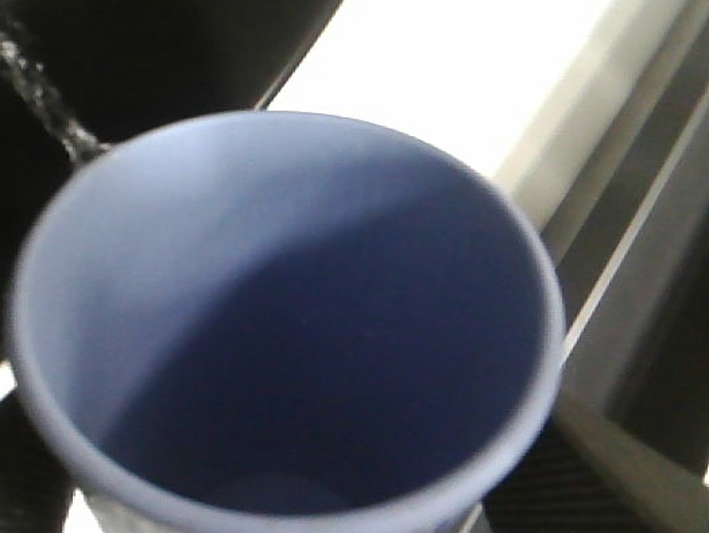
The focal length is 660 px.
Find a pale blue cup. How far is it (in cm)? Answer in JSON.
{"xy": [291, 329], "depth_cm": 16.2}
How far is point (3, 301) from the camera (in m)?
0.155
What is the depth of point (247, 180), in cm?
14.5
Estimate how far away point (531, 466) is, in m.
0.091
